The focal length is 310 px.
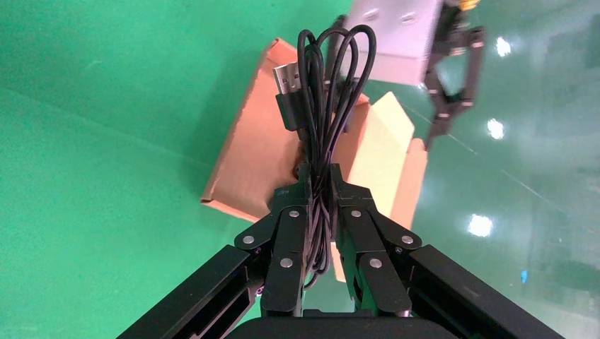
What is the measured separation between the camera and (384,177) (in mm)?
552

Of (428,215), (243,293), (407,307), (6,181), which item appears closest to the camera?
(407,307)

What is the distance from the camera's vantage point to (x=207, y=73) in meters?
0.413

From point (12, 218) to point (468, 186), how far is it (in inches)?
30.42

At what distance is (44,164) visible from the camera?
32.5 centimetres

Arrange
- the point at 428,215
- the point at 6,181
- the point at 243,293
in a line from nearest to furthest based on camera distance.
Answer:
1. the point at 243,293
2. the point at 6,181
3. the point at 428,215

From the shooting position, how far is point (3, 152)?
309 mm

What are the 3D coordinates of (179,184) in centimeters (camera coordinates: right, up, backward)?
(-15.6, -1.5, -39.1)

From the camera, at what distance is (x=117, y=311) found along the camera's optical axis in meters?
0.353

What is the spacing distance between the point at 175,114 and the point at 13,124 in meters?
0.157

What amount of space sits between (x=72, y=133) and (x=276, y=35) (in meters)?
0.299

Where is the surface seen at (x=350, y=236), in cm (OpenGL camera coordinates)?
(1.6, -2.1, -10.3)

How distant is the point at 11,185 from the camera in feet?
1.021

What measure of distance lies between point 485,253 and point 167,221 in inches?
27.33

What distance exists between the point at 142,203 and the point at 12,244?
0.404 feet

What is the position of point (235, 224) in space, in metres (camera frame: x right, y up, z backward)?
(-0.091, -0.071, -0.427)

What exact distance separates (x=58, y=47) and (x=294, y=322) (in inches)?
16.26

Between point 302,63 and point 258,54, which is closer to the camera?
point 302,63

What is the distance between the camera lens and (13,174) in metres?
0.312

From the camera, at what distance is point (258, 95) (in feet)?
1.457

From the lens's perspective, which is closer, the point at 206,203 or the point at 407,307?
the point at 407,307

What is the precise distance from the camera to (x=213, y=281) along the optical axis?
0.083 meters

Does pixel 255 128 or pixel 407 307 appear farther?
pixel 255 128
